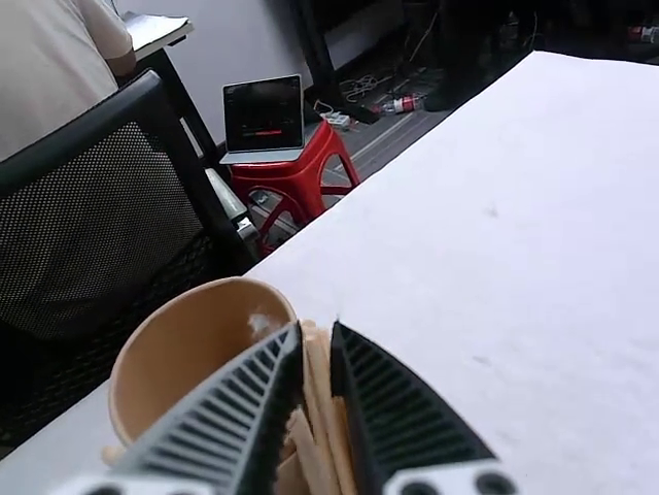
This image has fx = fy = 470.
Question: How far does the dark upright post near (309, 41) sit from the spot at pixel (217, 312) in cm? A rough figure will do.
Answer: ~199 cm

Question: How far does the pale grey wall near (221, 41) sit from the red plastic stool near (299, 177) in cm? A rough figure will do.
Answer: ~98 cm

Question: How far does the spot at pixel (576, 443) sit from the spot at pixel (115, 161) in cm? A rough figure will do.
Answer: ~49 cm

Question: How far does the spot at pixel (423, 87) sit from the spot at pixel (81, 365) in cm? A rough figure will do.
Answer: ~180 cm

Question: How far does the spot at pixel (274, 69) sit from the spot at pixel (27, 113) in cm? A rough figure will do.
Answer: ~164 cm

